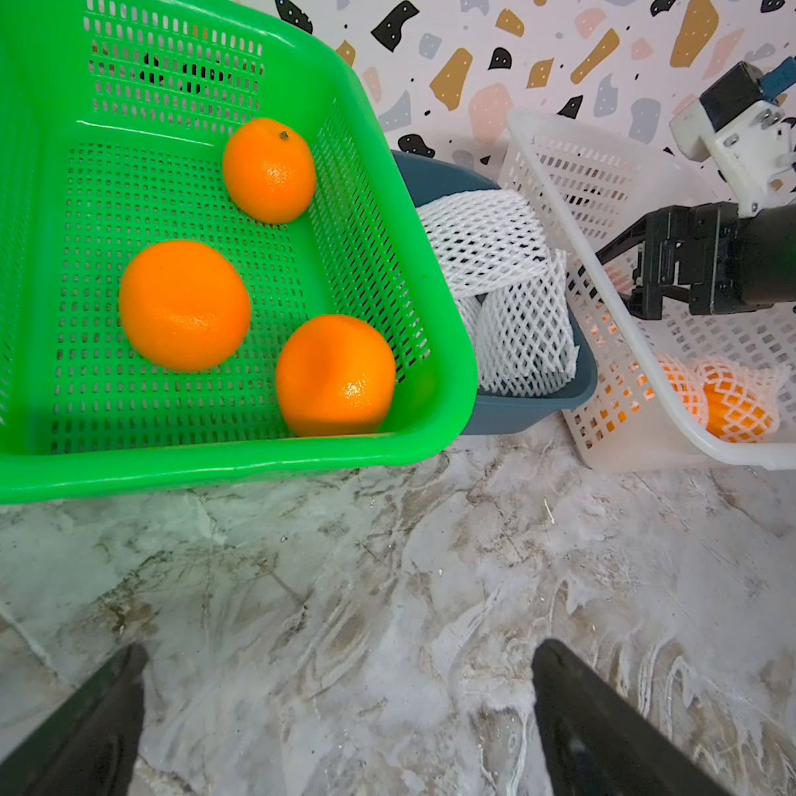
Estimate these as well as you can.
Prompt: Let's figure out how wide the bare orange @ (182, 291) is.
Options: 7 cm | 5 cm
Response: 7 cm

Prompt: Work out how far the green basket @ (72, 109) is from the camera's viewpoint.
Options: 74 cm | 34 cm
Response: 34 cm

